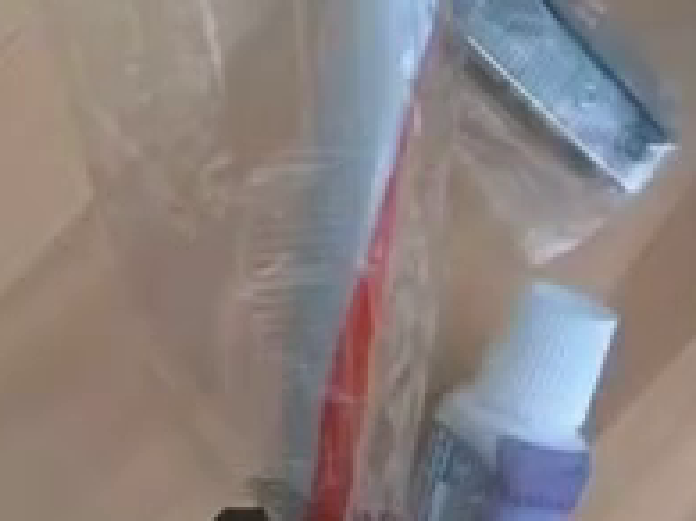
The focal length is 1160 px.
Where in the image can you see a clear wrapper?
(330, 133)

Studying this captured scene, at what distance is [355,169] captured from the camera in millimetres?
95

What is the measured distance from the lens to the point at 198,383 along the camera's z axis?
180mm

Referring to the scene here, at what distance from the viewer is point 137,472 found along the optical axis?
0.587 feet

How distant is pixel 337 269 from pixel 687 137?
4.83 inches

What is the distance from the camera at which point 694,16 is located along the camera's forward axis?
0.20 m

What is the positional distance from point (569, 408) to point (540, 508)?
15 millimetres

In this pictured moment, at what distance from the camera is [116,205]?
172 millimetres

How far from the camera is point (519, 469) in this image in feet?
0.56

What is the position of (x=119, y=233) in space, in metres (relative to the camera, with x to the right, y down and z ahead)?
(-0.035, -0.004, 0.173)

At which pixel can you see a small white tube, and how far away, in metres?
(515, 437), 0.171 metres

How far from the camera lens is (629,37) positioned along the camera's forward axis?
0.20 meters

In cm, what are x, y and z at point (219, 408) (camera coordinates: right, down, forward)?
(-2.1, 2.4, 18.2)

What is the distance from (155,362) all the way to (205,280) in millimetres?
16

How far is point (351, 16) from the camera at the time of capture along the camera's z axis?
9.4 cm

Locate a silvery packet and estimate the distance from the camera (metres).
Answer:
(547, 48), 0.184 metres
